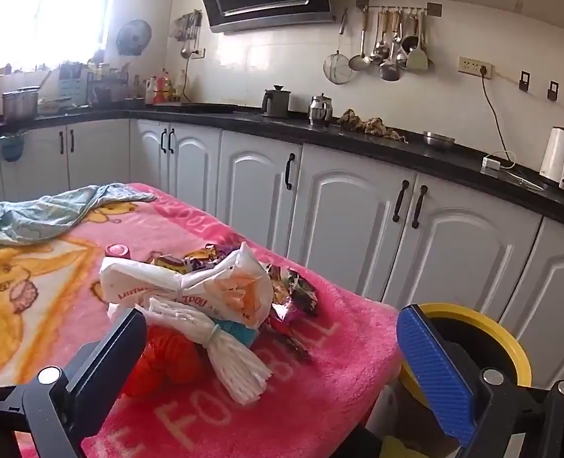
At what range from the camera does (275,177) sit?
1113mm

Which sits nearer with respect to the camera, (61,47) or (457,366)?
(457,366)

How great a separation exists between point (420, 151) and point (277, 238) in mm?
612

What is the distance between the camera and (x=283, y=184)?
1099mm

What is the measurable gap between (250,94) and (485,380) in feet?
6.299

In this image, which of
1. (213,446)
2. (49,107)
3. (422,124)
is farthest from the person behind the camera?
(49,107)

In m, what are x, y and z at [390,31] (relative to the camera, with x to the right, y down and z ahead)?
(0.525, -0.936, 1.172)

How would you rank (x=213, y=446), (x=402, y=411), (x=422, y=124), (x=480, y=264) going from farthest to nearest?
1. (x=422, y=124)
2. (x=480, y=264)
3. (x=402, y=411)
4. (x=213, y=446)

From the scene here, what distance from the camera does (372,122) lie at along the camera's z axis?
47.47 inches

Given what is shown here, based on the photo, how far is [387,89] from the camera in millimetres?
1285

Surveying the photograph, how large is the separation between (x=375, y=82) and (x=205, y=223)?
1163 millimetres

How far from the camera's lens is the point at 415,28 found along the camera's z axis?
1090 millimetres

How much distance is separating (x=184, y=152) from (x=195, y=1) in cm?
147.9

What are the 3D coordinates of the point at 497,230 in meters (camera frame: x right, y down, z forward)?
(0.594, 0.004, 0.691)

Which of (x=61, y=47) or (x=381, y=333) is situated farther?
(x=61, y=47)

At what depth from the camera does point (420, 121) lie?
123.4cm

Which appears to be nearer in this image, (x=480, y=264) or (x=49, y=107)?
(x=480, y=264)

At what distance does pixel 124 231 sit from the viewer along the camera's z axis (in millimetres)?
535

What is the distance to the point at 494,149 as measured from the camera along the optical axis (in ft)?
3.462

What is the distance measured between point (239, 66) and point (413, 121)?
3.754 ft

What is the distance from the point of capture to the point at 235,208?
1.276 metres

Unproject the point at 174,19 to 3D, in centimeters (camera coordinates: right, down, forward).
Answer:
(-86.5, -173.7, 199.2)

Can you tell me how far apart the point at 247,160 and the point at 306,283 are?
2.715 ft
